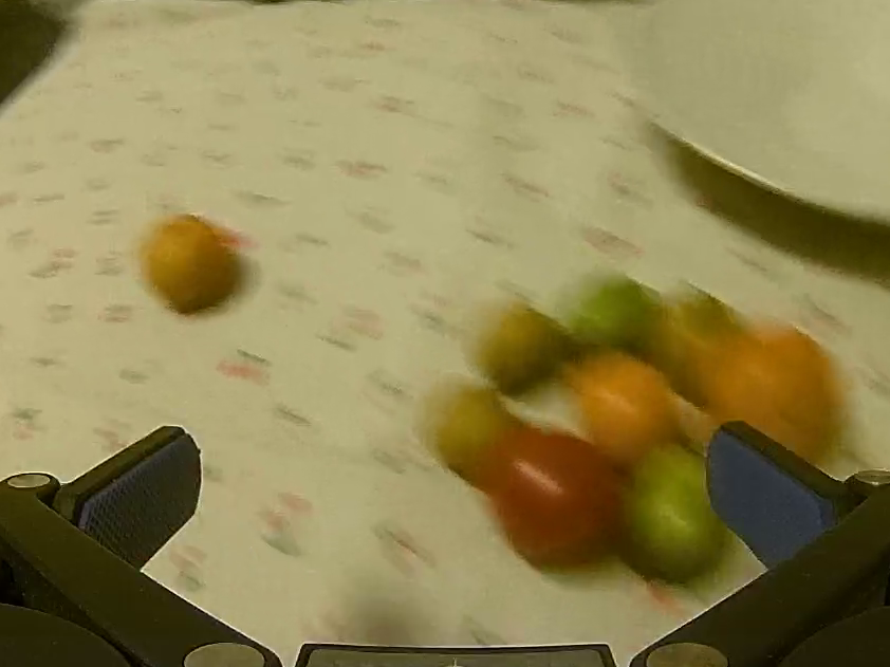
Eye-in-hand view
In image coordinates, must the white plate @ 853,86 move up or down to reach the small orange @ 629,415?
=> Down
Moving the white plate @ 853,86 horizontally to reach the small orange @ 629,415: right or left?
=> Left
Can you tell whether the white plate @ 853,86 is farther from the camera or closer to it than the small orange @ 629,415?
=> Farther
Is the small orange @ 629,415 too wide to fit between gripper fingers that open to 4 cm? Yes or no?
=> No
